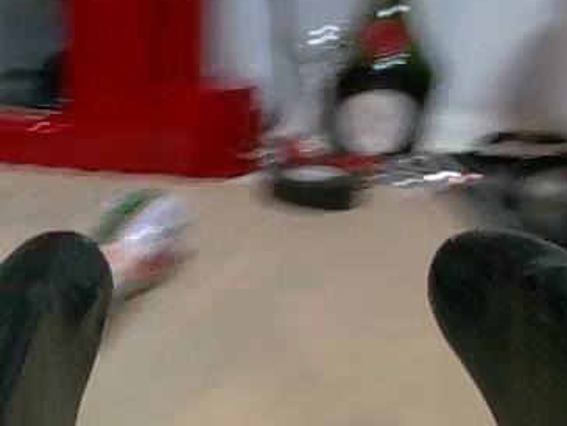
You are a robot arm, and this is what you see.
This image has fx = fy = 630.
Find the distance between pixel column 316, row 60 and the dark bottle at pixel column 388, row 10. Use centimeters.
7.8 cm or so.
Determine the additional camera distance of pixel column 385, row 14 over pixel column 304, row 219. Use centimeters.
Pixel column 385, row 14 is 15.3 cm farther back.
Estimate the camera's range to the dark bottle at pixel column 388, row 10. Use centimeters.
About 55.3 cm from the camera.
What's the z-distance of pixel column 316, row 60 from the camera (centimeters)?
About 53.9 cm.
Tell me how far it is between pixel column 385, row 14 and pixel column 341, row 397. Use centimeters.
The distance is about 42.4 cm.
